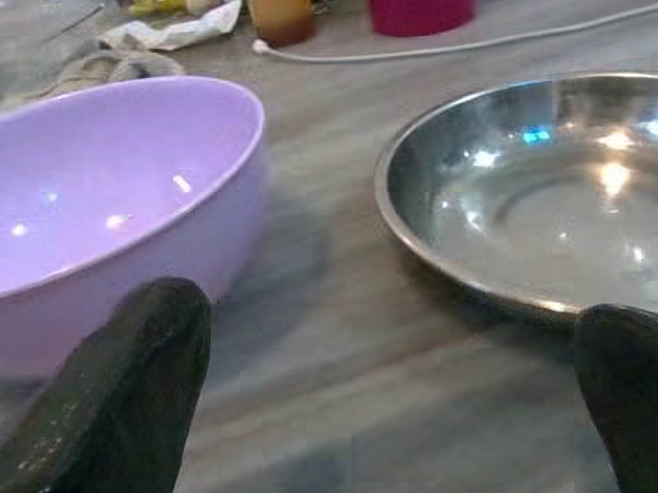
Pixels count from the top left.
<question>What's the distance to the spot at (117, 126) from the camera position? A rough figure will do. Say it as you would aloud.</question>
<answer>Twenty-four centimetres.</answer>
<question>Which is farther out, the spot at (177, 60) or the spot at (282, 321)?</question>
<answer>The spot at (177, 60).</answer>
<question>Which of these is closer to the viewer: the spot at (287, 177) or the spot at (569, 156)?</question>
<answer>The spot at (569, 156).</answer>
<question>How far from the spot at (287, 177) is the spot at (512, 393)? A rough figure will do. Say it as you would aloud.</question>
<answer>Sixteen centimetres.</answer>
